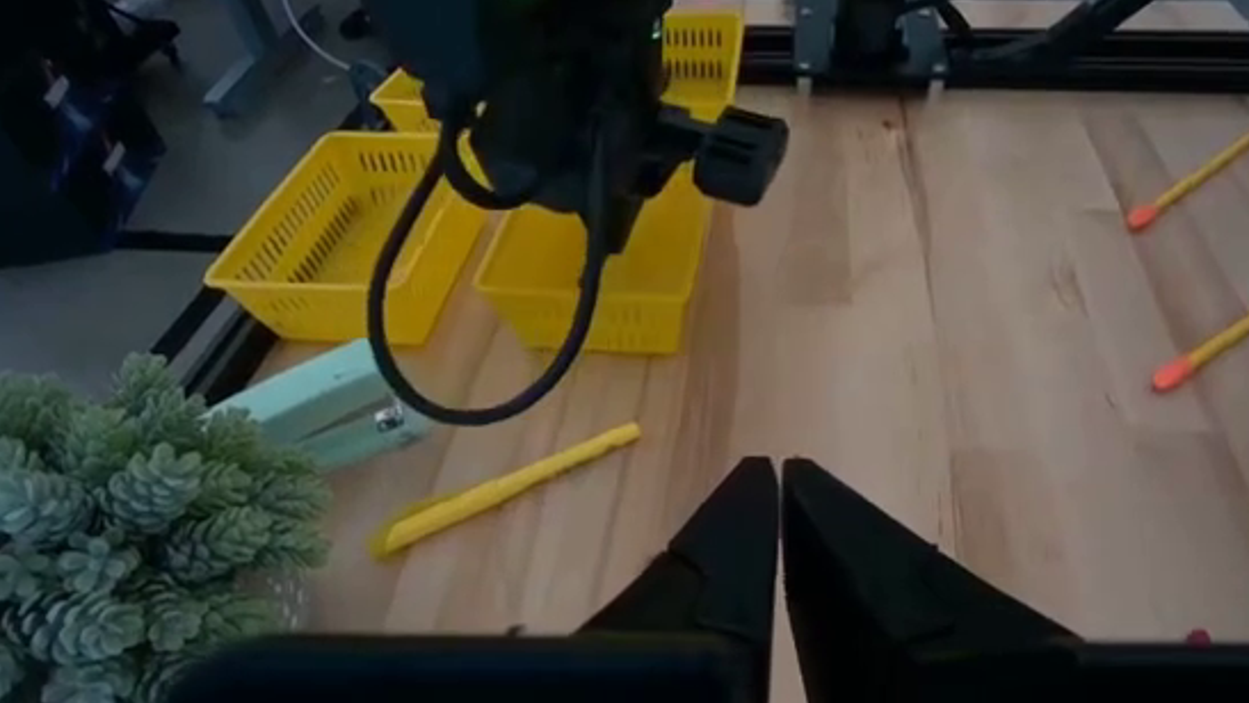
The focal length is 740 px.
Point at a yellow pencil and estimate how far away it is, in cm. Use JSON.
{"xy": [510, 487], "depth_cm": 35.5}
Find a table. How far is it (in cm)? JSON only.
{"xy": [969, 318], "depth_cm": 43.5}
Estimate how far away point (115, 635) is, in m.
0.20
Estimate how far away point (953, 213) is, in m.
0.50
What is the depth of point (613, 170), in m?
0.32
